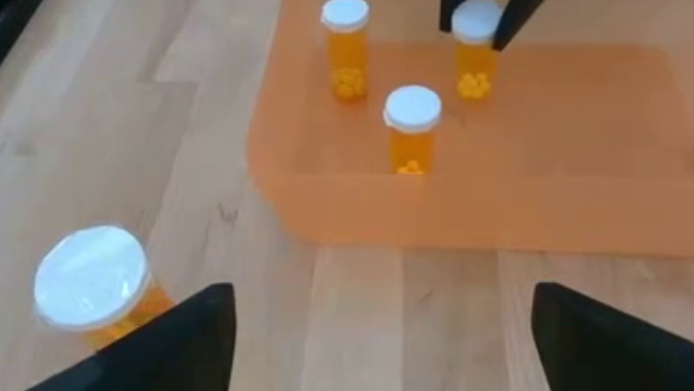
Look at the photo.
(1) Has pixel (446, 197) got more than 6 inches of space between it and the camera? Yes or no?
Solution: yes
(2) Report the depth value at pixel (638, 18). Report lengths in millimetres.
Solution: 363 millimetres
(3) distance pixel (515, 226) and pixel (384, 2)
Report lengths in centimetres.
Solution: 18.2 centimetres
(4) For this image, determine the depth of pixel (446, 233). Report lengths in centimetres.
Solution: 27.6 centimetres
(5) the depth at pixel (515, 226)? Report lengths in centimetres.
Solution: 26.6 centimetres
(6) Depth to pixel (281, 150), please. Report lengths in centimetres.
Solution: 29.9 centimetres
